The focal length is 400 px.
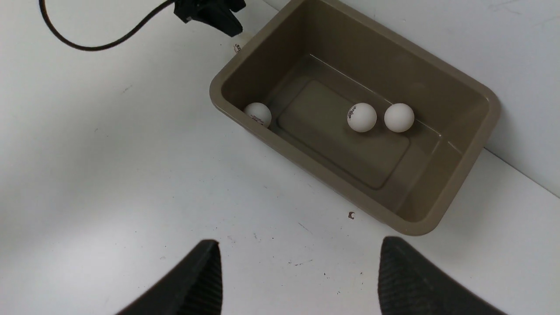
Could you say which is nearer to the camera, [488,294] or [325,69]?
[488,294]

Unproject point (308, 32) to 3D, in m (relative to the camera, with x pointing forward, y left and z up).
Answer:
(0.589, -0.030, 0.197)

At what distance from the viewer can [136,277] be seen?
1.531 feet

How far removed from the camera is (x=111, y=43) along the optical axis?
59.9 centimetres

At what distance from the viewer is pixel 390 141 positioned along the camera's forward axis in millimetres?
567

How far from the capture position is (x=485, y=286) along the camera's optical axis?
0.494 meters

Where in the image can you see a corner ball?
(258, 114)

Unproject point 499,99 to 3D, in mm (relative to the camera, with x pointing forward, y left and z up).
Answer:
(505, -268, 83)

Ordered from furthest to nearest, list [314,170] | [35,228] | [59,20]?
1. [59,20]
2. [35,228]
3. [314,170]

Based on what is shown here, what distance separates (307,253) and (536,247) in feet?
0.990

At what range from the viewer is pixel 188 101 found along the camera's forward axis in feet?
1.874

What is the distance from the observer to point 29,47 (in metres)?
0.590

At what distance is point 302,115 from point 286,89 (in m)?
0.050

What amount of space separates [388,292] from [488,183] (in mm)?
512

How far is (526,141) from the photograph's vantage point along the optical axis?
1.717 feet

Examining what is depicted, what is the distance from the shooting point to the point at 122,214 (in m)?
0.497

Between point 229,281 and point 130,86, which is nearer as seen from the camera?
point 229,281

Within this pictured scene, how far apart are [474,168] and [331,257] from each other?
0.245 m
